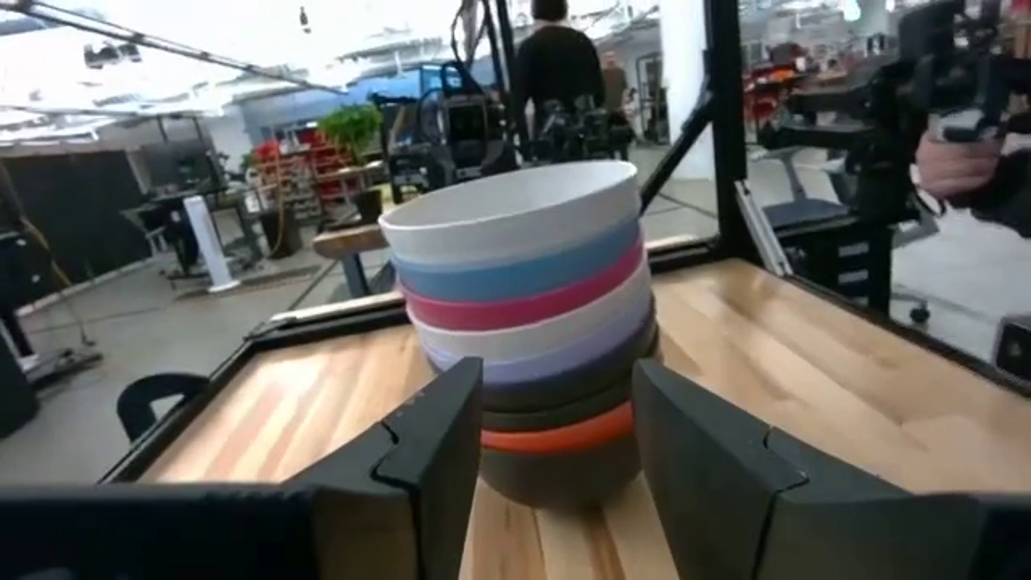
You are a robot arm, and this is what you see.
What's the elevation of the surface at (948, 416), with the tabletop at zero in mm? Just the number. 0
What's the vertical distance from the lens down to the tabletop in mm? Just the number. 259
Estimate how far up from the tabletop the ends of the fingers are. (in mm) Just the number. 204
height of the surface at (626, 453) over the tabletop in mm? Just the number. 63
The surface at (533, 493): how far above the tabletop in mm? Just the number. 52
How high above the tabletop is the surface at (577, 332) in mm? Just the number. 149
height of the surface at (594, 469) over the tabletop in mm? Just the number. 61
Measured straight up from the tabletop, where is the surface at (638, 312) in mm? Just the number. 145
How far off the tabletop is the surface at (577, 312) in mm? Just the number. 160
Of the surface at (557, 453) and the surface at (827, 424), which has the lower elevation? surface at (827, 424)
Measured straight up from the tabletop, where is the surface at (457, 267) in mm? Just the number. 194
